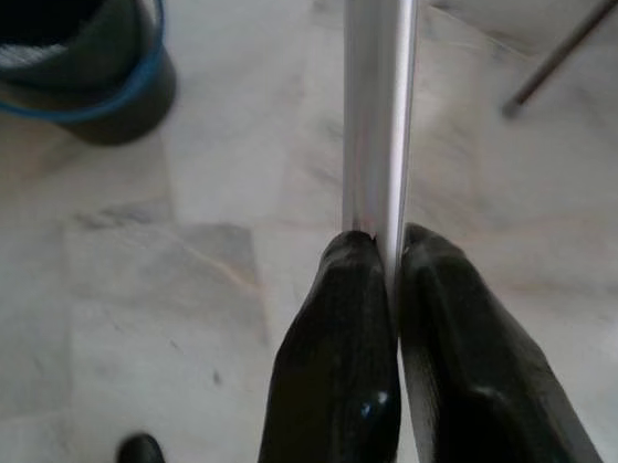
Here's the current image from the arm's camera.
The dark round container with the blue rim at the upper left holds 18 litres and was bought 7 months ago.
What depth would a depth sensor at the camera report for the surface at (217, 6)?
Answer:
about 91.5 centimeters
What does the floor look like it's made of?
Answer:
Marble or marble-look tiles
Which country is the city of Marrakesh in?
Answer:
Morocco
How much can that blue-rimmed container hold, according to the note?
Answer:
According to the note, it holds 18 litres.
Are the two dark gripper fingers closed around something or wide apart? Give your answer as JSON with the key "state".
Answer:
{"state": "closed around something"}
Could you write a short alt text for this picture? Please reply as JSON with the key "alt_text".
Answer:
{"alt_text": "Looking down past two dark gripper fingers and a long silvery strip toward a pale tiled floor"}
